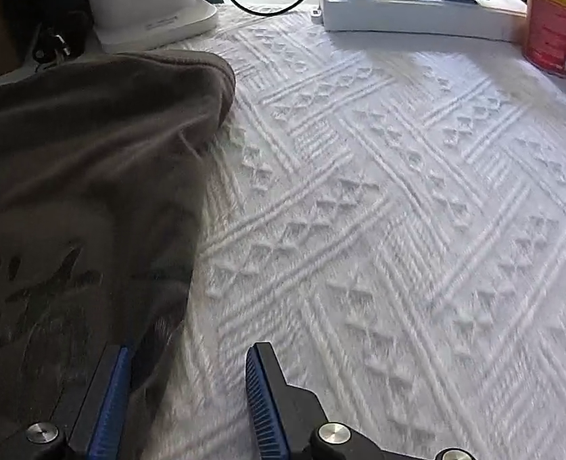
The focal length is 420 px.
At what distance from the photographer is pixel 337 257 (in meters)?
0.153

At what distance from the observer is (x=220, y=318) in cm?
13.9

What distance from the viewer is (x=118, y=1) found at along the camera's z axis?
28.5 cm

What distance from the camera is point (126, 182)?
0.162 metres

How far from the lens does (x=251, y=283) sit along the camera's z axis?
147mm

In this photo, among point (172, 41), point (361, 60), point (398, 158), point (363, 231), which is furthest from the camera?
point (172, 41)

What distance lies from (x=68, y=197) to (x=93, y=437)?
12.3cm

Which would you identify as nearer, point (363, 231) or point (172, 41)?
point (363, 231)

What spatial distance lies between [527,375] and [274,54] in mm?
236

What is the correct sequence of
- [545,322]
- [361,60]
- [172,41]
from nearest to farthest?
[545,322]
[361,60]
[172,41]

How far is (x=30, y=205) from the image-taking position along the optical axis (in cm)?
16.3

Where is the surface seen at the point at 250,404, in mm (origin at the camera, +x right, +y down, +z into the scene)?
(-8, 50, 113)

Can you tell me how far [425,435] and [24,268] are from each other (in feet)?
0.511

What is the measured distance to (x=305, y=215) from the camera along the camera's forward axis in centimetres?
16.6

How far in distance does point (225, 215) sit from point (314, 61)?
13.9cm

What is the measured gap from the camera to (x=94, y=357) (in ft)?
0.390

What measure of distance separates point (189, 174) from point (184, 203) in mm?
15

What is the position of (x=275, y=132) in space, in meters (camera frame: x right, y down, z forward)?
(-0.003, -0.048, 0.203)

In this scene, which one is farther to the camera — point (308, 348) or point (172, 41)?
point (172, 41)

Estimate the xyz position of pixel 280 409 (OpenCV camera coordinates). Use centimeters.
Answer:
(0.1, 4.0, 8.8)

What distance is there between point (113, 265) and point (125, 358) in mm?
47

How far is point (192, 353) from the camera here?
131mm

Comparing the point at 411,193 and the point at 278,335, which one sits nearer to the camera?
the point at 278,335
